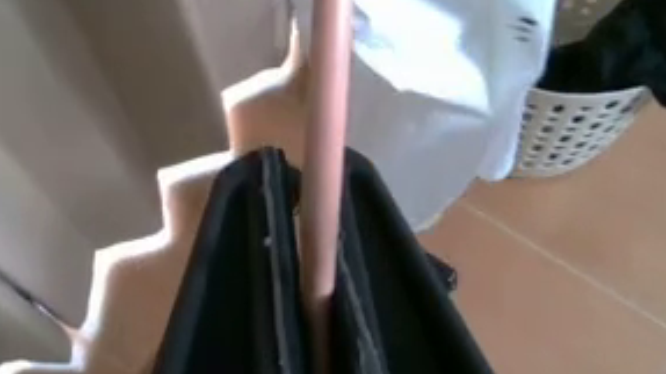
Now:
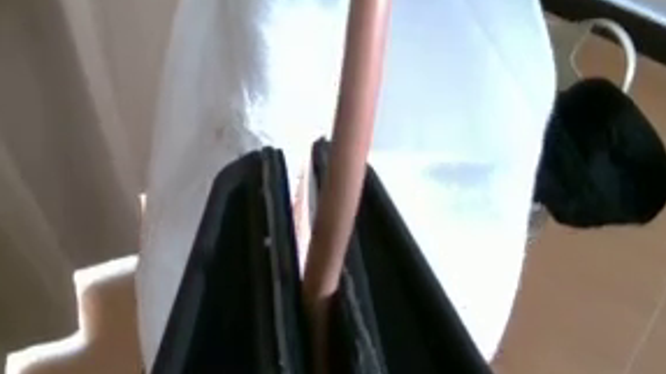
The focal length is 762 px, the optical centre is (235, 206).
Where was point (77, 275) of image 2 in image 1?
[161, 174]
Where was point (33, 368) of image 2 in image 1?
[121, 264]
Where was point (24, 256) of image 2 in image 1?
[106, 153]
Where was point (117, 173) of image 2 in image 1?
[195, 66]
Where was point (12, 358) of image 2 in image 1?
[100, 255]
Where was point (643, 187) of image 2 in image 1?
out of view
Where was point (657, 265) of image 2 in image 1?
out of view
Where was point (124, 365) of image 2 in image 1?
hidden
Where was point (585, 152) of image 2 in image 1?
out of view
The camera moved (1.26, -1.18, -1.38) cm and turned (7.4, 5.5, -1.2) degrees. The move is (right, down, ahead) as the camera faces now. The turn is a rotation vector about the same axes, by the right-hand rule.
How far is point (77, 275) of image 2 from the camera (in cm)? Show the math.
Match in image 1: (161, 174)
Lens distortion: small
Without the rotation = (161, 174) rotated by (-7.4, -5.5, 1.2) degrees = (85, 271)
Disparity in x = 85 - 77 = 8 px, too small to triangulate
Depth ≈ 131.4 cm
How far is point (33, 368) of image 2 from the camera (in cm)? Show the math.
Match in image 1: (121, 264)
Lens distortion: small
Without the rotation = (121, 264) rotated by (-7.4, -5.5, 1.2) degrees = (40, 363)
Disparity in x = 40 - 33 = 7 px, too small to triangulate
Depth ≈ 129.9 cm
